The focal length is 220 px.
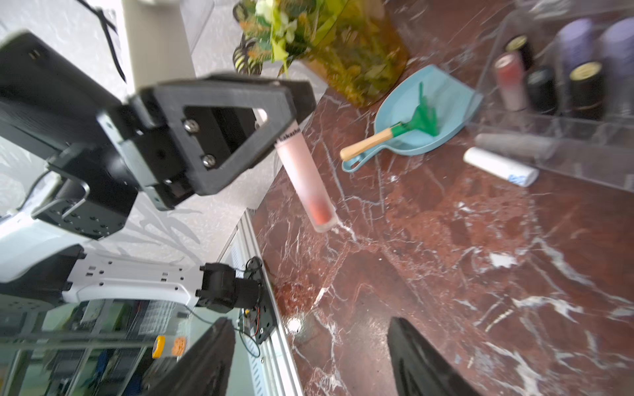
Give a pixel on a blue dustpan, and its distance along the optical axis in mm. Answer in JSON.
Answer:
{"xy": [445, 99], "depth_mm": 336}

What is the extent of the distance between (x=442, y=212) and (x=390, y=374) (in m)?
0.202

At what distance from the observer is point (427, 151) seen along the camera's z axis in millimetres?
327

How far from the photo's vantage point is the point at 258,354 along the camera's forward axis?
0.482m

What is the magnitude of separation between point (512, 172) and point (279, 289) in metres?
0.444

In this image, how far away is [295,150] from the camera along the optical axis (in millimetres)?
136

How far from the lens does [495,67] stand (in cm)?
21.3

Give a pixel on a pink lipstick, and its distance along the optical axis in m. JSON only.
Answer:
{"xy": [305, 175], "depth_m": 0.140}

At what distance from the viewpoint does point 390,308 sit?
0.993 feet

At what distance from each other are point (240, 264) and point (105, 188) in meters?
0.520

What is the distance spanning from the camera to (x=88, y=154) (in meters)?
0.185

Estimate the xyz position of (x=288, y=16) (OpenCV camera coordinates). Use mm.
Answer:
(-33, -276, 361)

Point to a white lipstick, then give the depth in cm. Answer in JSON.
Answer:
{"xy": [499, 166], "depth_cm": 24.4}

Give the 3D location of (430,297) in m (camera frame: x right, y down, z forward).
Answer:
(0.147, 0.111, 0.271)

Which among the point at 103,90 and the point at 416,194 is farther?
the point at 416,194

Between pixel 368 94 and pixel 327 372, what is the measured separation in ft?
1.532

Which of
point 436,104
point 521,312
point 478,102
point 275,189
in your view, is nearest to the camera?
point 521,312

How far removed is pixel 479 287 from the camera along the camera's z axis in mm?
239

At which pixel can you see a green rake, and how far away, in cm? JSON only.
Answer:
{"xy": [417, 120], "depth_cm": 34.9}

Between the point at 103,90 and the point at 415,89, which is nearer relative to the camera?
the point at 103,90

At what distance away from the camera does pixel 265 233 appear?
635 mm
